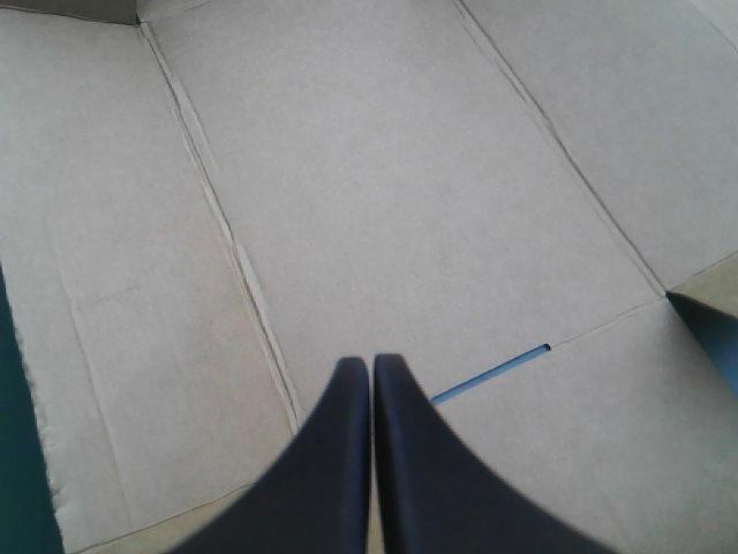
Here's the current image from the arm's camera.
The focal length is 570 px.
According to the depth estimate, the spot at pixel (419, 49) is 0.324 m from the camera.
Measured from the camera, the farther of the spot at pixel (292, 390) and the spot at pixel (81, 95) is the spot at pixel (81, 95).
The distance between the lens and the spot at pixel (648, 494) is 0.236 m.
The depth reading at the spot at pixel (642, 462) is 0.240 m.
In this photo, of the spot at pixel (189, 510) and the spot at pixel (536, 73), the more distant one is the spot at pixel (536, 73).
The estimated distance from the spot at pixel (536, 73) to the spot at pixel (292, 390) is 0.211 m.
